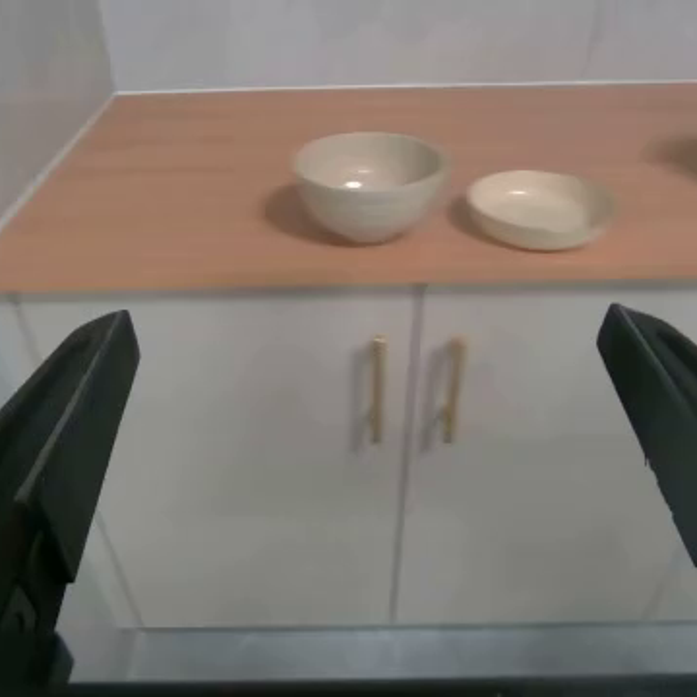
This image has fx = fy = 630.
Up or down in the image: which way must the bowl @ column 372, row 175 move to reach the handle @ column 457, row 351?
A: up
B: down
B: down
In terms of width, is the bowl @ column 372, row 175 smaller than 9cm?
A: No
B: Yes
A: No
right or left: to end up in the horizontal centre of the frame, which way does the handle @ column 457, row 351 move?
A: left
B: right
A: left
